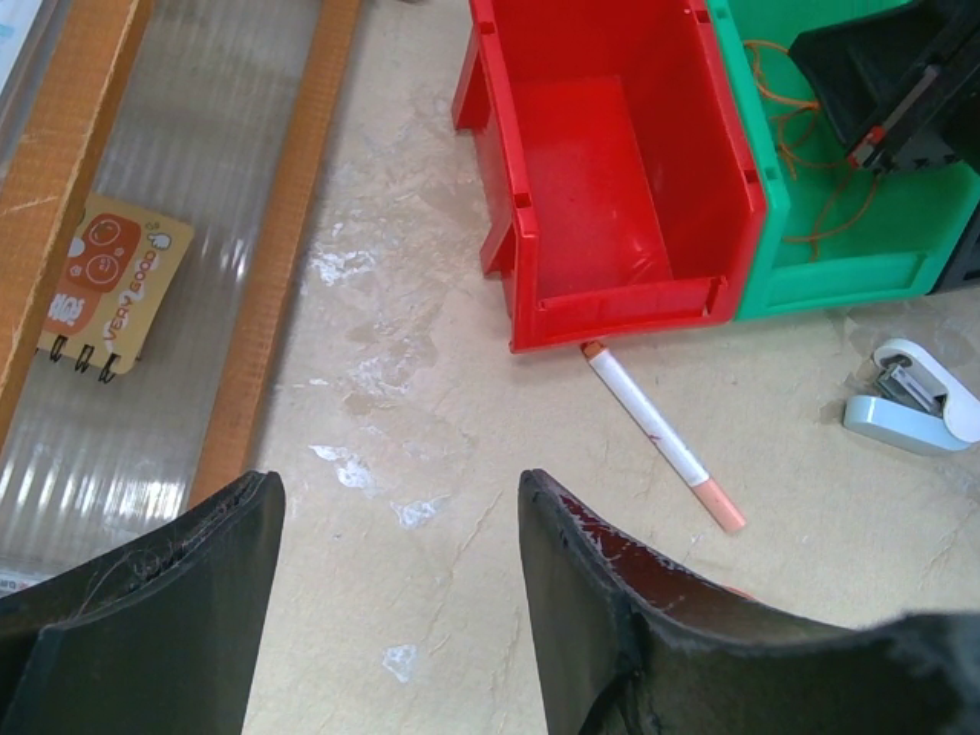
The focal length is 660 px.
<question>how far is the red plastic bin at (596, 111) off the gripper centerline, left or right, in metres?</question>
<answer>Maybe 0.107 m right.</answer>
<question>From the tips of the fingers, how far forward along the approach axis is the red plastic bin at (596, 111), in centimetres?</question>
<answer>It's 30.1 cm.</answer>
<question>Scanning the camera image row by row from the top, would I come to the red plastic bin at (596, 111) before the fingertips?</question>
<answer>Yes.</answer>
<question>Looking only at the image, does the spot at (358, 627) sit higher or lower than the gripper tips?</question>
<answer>The spot at (358, 627) is lower in the image.</answer>
